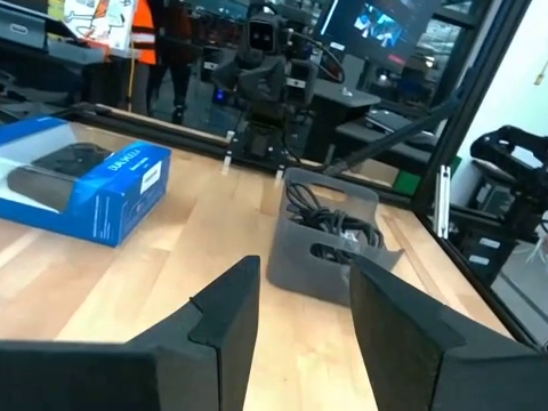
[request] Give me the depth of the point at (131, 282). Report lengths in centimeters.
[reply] 35.2 cm.
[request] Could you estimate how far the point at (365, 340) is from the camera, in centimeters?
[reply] 9.0 cm.
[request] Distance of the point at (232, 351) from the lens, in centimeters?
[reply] 6.7 cm.
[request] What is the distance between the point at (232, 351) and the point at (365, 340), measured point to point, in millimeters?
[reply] 39 mm.
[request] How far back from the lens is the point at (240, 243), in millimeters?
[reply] 471 mm.
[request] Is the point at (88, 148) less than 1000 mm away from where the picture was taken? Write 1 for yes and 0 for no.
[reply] 1
